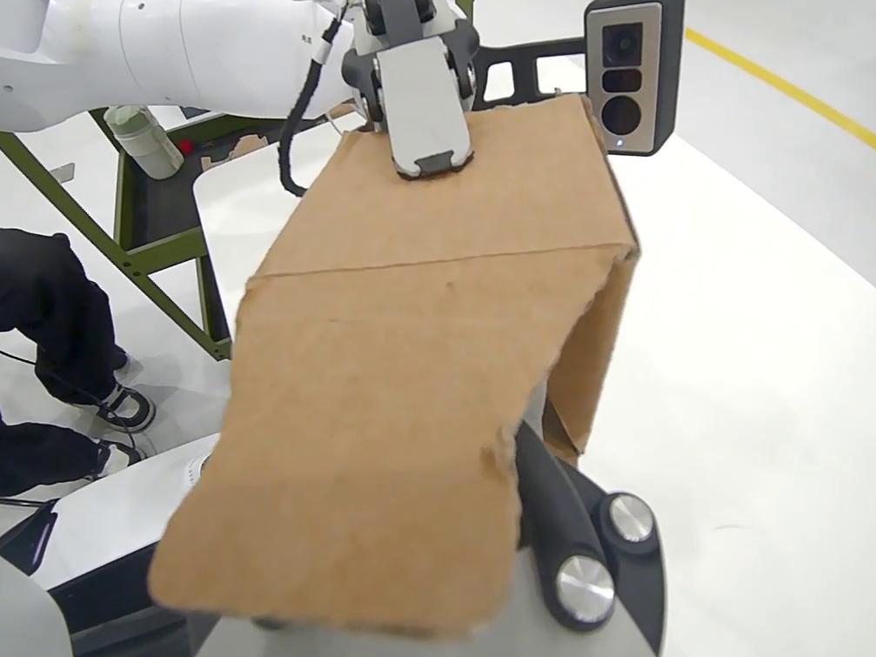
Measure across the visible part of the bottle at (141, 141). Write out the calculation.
Actual size ≈ 7.6 cm
Opposite edges: (126, 153), (161, 127)
Size in the image = √((161 - 126)² + (153 - 127)²) = 44 px
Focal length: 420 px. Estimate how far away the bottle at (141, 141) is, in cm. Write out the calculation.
Depth = focal length × actual size / size in the image = 420 × 7.6 / 44 = 72.5 cm
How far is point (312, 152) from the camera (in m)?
0.582
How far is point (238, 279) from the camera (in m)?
0.475
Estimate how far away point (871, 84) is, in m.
1.731
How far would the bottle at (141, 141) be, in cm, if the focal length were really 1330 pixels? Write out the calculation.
Depth = focal length × actual size / size in the image = 1330 × 7.6 / 44 = 229.7 cm
